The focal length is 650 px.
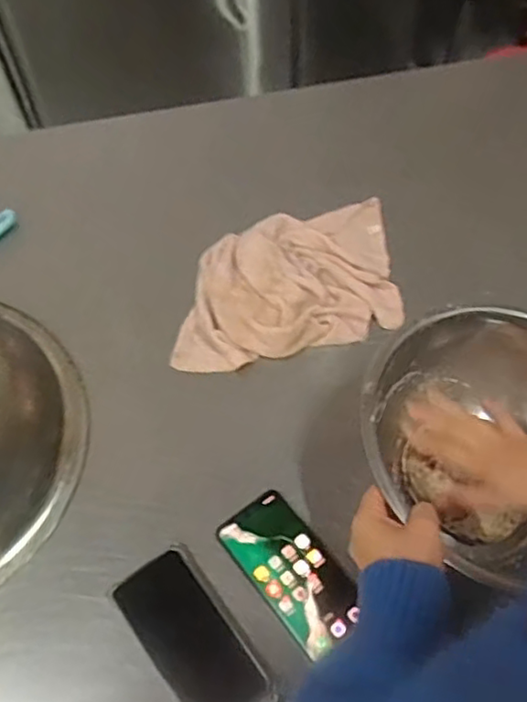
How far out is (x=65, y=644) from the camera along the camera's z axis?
0.576 meters

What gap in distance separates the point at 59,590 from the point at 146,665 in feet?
0.354

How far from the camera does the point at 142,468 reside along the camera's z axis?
662mm

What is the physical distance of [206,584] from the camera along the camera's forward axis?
60.3 centimetres

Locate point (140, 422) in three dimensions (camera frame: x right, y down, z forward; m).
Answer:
(-0.130, 0.076, 0.694)

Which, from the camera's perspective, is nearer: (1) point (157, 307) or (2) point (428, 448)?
(2) point (428, 448)

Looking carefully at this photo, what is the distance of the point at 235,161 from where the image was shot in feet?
3.398

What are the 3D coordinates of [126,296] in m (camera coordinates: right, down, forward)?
(-0.236, -0.094, 1.156)

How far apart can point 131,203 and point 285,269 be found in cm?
41.2

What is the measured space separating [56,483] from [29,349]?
0.481 ft

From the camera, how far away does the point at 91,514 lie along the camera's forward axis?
2.089ft

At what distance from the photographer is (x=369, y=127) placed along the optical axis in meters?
1.121

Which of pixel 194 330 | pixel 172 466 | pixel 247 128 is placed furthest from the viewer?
pixel 247 128

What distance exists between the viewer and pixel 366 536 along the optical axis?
0.475m

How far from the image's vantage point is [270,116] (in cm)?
100.4

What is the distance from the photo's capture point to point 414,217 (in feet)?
4.679

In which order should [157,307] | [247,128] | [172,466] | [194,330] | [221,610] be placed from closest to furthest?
[221,610] < [172,466] < [194,330] < [247,128] < [157,307]

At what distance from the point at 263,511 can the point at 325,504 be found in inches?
2.55

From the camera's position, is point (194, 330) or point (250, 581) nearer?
point (250, 581)

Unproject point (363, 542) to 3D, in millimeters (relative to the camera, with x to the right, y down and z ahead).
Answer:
(75, 143, 474)

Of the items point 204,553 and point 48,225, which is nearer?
point 204,553

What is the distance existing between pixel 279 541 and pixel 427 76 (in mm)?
831

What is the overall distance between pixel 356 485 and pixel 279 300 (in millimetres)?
224
